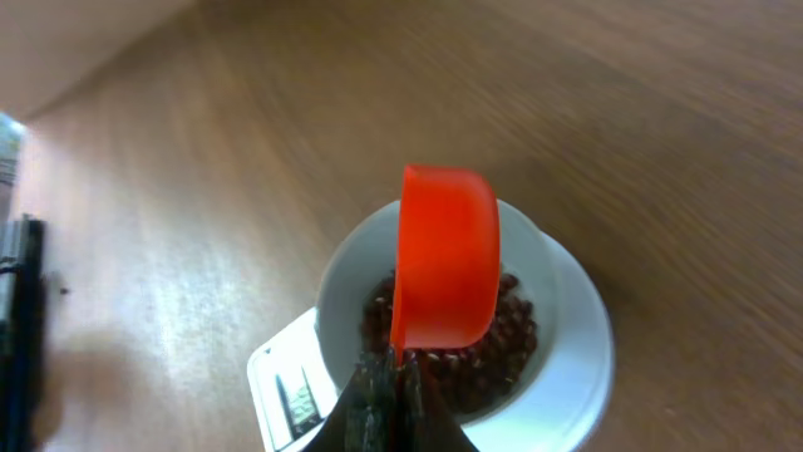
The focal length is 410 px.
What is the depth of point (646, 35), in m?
0.340
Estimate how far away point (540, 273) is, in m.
0.205
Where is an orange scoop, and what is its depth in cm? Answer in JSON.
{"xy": [447, 259], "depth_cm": 9.8}
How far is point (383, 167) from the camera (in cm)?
36.7
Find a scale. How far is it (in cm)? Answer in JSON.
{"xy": [558, 407], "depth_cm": 19.2}
